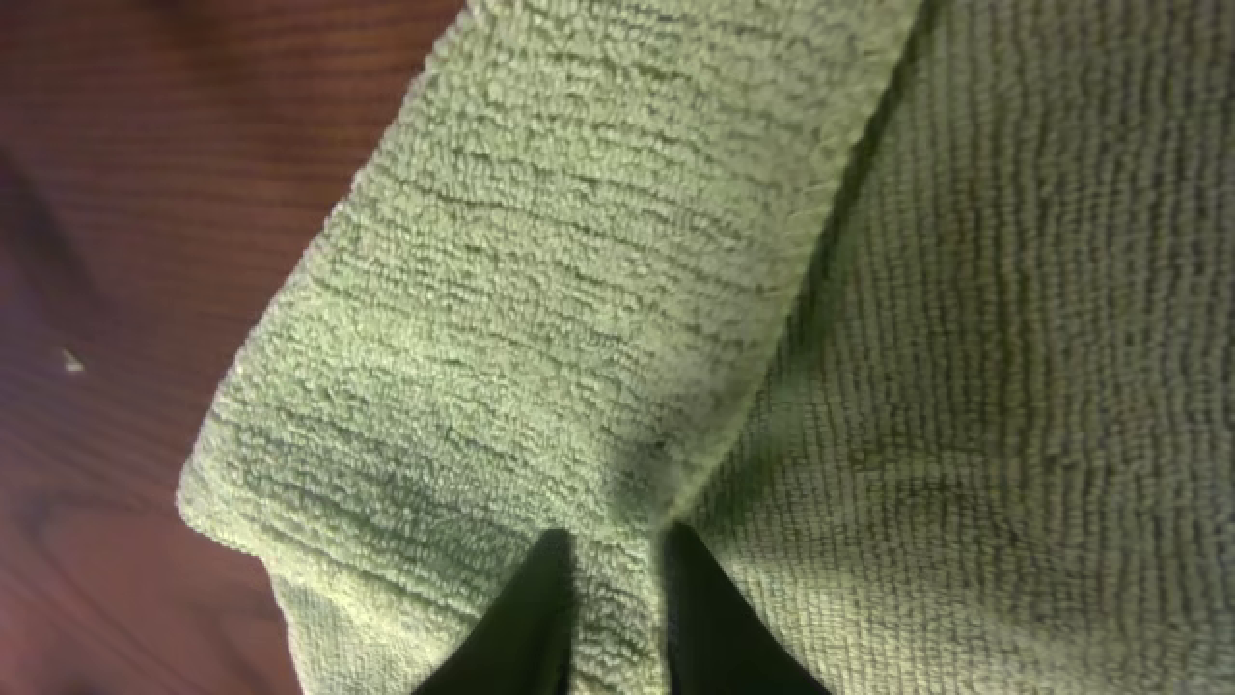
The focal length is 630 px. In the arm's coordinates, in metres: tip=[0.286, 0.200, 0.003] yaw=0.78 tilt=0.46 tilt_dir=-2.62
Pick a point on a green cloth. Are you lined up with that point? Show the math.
Green cloth: pixel (936, 452)
Where the gripper would land: (634, 542)
Gap right in the picture ~ 0.041 m
Gap up in the picture ~ 0.024 m
Picture right, in the arm's axes = (cos(yaw), sin(yaw)) = (cos(0.78), sin(0.78)) = (0.711, 0.703)
Picture up, in the arm's axes = (-sin(yaw), cos(yaw)) = (-0.703, 0.711)
Move = gap right * picture right + gap up * picture up = 0.041 * (0.711, 0.703) + 0.024 * (-0.703, 0.711) = (0.012, 0.046) m
Target = tip + move = (0.286, 0.200) + (0.012, 0.046) = (0.298, 0.246) m
Length of the move = sqrt(0.012**2 + 0.046**2) = 0.048 m
Lined up (within 0.02 m)? 0.048 >= 0.02, so no
